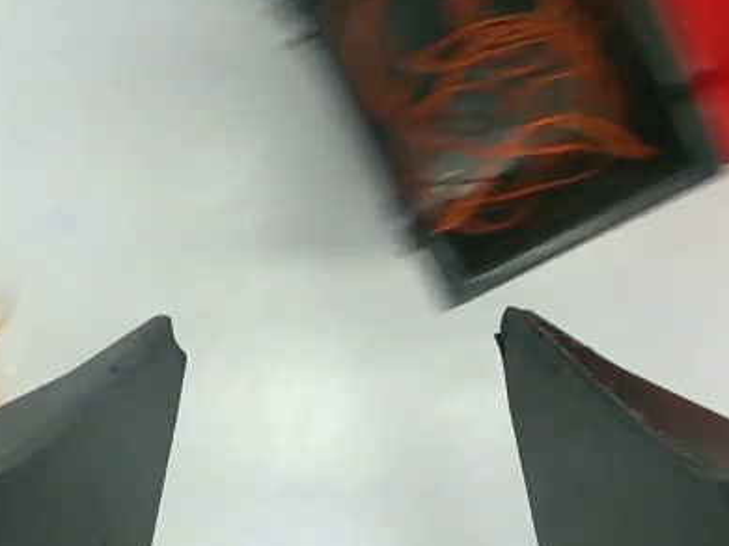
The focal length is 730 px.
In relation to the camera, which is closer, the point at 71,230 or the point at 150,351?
the point at 150,351

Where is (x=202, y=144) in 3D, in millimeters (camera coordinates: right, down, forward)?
(-77, -61, 342)

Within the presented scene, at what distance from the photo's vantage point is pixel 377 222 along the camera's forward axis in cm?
35.2

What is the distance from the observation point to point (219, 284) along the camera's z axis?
35.7 centimetres

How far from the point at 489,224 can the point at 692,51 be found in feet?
0.32

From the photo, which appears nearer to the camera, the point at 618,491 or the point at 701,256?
the point at 618,491

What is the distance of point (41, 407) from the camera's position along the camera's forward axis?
9.5cm

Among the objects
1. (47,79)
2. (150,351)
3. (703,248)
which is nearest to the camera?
(150,351)

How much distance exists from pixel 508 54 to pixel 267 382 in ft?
0.64

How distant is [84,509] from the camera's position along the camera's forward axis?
3.71 inches

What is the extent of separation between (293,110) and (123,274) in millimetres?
116

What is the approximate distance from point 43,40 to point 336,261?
6.78 inches

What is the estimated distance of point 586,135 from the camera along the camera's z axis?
31.1 centimetres

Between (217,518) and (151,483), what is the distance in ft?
0.91

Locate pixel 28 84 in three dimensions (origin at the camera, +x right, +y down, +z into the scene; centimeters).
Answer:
(-15.8, -8.9, 33.3)

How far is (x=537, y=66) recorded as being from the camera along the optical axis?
322 mm

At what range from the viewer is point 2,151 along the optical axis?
34.0 cm

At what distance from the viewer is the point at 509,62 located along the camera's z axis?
322mm

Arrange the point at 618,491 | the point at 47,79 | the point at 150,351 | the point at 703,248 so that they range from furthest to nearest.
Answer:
the point at 703,248
the point at 47,79
the point at 150,351
the point at 618,491

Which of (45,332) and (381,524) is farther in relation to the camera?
(381,524)

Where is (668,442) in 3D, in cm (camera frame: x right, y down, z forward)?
(3.4, 1.9, 8.2)

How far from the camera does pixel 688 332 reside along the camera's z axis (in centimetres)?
36.7

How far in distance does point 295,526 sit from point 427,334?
0.408 feet
